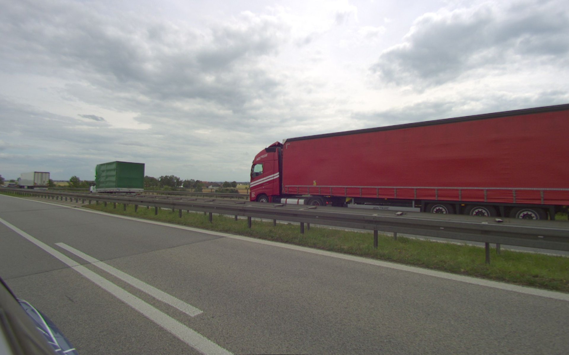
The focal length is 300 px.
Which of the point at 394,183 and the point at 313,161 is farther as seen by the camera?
the point at 313,161

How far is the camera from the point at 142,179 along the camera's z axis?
22732 millimetres

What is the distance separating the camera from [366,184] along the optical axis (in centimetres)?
1325

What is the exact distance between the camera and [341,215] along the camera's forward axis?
6.54m

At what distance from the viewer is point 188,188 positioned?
1598 inches

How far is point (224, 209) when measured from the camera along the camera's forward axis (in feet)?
30.0

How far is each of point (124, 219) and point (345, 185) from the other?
953cm

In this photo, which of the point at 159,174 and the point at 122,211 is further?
the point at 159,174

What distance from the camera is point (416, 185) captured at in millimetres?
11847

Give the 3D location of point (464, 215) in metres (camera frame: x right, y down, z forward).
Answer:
(3.78, 0.78, 6.07)

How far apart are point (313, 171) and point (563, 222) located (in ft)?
39.6

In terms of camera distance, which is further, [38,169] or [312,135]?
[38,169]

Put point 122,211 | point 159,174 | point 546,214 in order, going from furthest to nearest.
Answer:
point 159,174 → point 122,211 → point 546,214

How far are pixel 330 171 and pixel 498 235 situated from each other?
9.92m

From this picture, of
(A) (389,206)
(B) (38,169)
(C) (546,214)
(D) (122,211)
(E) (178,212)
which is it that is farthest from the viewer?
(B) (38,169)

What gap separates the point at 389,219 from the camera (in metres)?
5.83

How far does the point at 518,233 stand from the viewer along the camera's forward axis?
4528mm

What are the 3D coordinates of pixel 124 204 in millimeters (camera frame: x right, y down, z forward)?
(-7938, 1391, 15068)

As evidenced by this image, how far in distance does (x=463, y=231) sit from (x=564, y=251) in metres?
2.75

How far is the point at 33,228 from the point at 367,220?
32.9 feet

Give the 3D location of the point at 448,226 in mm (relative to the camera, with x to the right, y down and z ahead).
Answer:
(2915, 834, 5107)

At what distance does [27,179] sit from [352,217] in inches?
3262

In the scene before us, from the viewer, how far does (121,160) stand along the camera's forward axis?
76.7 ft
